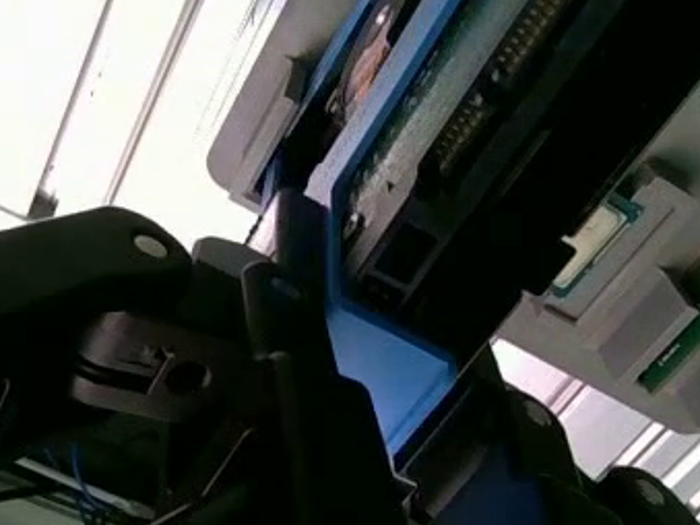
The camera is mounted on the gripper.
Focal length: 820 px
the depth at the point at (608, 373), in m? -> 0.29m.
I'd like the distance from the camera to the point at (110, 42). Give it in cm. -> 25cm.
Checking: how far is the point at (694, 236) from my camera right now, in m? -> 0.27m.
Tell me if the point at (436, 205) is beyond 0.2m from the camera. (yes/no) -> No.
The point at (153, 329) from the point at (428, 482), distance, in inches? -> 2in.
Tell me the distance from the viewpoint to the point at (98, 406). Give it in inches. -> 4in.
